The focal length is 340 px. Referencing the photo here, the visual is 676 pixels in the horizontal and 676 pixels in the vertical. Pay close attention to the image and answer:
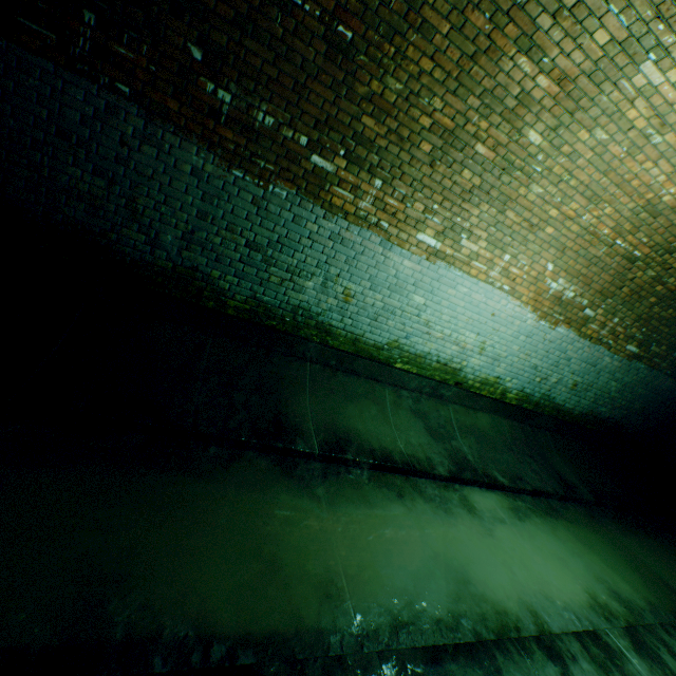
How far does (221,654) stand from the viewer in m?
1.81

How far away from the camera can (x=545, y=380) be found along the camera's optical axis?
242 inches

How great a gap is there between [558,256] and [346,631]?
5136 millimetres

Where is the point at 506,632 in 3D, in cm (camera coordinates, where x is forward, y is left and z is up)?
(270, -135, -235)

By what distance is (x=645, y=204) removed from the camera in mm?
4312

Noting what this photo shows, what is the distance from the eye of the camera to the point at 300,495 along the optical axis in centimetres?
302

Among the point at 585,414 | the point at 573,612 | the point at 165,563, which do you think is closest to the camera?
the point at 165,563

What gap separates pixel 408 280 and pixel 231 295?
2.27m

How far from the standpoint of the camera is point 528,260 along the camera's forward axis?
190 inches

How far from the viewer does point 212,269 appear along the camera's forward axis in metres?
3.84

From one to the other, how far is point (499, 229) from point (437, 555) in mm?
3875

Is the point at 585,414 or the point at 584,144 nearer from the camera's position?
the point at 584,144

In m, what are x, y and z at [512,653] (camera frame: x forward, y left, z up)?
(2.41, -1.25, -2.25)

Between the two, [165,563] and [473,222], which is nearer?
[165,563]

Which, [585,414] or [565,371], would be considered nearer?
[565,371]

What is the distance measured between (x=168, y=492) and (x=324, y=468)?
1.50 m

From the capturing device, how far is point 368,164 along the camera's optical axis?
146 inches

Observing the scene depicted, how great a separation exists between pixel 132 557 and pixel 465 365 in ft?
15.9

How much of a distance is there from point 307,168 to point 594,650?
5.04m

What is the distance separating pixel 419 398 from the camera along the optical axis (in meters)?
5.16

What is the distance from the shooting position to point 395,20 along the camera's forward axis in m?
2.91

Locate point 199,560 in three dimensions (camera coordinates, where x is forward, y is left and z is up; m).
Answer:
(2.17, 0.89, -1.43)

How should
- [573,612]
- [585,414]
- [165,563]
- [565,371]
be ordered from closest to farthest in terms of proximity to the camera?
1. [165,563]
2. [573,612]
3. [565,371]
4. [585,414]
